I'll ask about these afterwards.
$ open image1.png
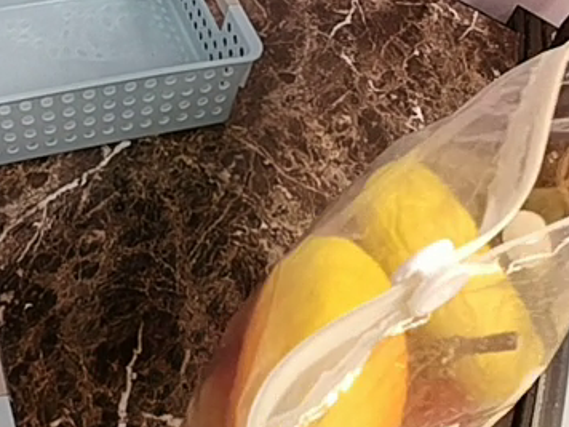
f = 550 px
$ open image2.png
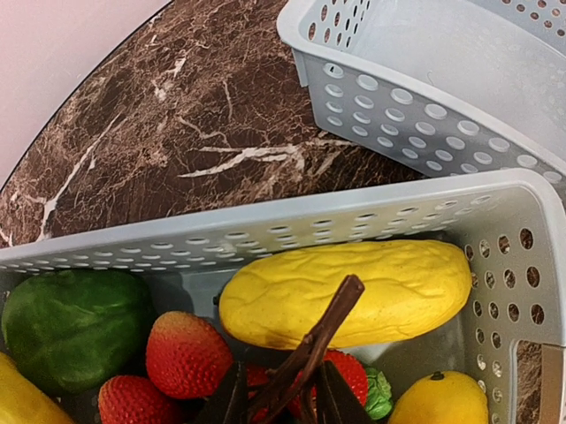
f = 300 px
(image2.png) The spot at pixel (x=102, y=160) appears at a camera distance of 8 in.
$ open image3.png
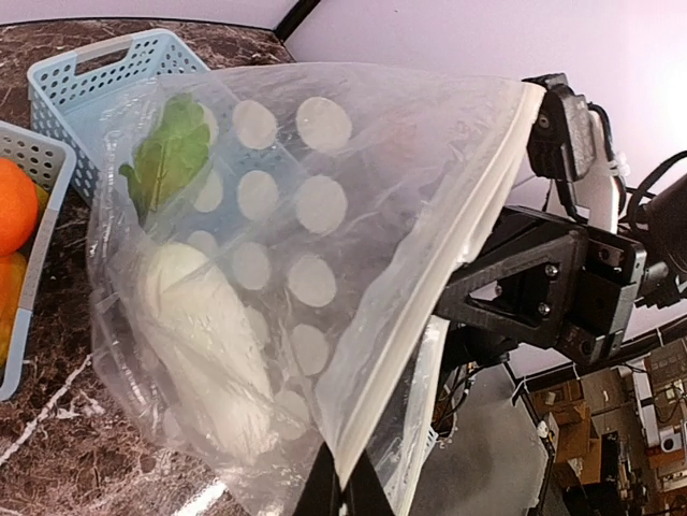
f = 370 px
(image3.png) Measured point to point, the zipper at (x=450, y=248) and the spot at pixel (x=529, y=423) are 34 in apart.
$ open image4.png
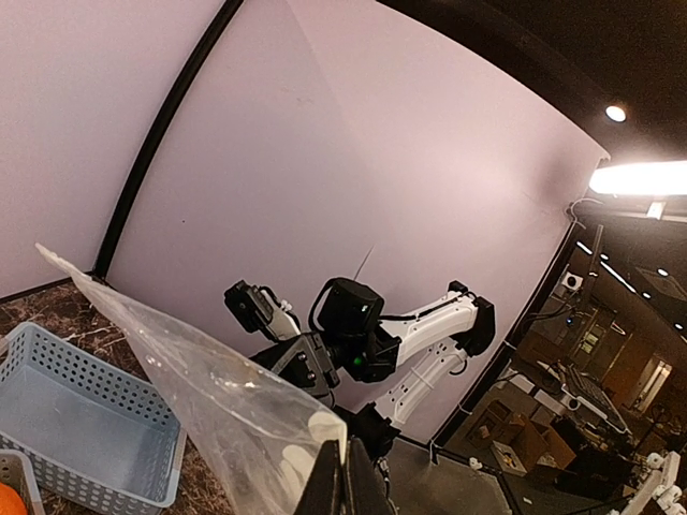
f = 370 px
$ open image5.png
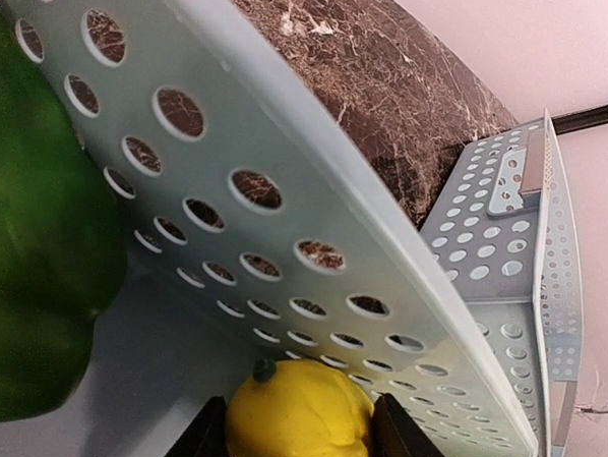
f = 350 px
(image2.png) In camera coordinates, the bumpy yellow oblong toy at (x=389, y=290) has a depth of 4 in.
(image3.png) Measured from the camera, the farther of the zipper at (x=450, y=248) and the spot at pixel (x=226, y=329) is the spot at pixel (x=226, y=329).
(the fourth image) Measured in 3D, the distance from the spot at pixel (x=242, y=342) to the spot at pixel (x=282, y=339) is 21 in.
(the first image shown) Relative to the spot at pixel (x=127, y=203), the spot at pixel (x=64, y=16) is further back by 3 in.
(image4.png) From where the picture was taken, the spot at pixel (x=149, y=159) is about 32 in away.
